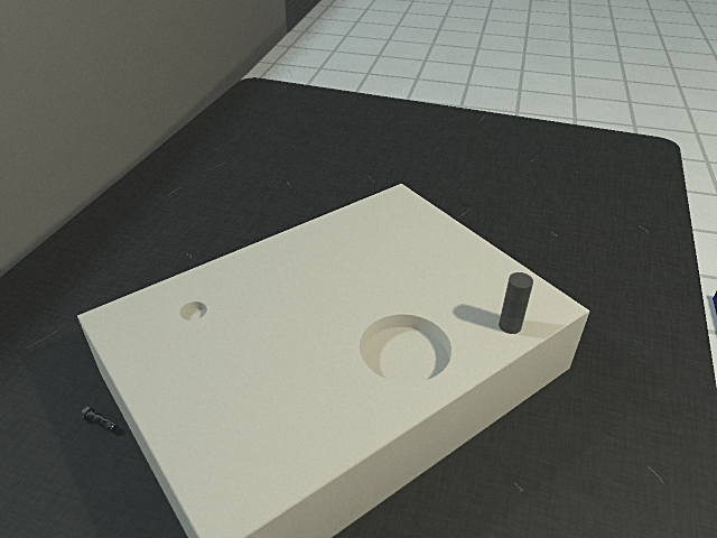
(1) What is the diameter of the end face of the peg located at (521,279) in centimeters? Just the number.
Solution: 1.1
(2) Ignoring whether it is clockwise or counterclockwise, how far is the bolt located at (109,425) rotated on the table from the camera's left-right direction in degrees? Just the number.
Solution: 28
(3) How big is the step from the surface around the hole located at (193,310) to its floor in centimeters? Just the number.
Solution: 0.5
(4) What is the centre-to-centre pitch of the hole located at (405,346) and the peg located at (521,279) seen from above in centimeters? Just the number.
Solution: 5.5
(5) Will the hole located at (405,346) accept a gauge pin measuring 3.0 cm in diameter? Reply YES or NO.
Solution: YES
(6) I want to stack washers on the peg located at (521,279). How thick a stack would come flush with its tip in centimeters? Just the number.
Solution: 3.0
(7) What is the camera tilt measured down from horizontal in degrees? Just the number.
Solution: 40
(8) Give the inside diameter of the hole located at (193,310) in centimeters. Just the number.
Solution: 1.4
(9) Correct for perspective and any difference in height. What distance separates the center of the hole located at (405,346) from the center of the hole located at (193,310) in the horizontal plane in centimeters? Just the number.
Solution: 10.9
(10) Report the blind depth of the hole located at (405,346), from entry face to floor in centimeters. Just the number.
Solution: 0.9
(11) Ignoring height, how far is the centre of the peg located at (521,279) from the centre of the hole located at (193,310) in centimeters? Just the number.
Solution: 15.9
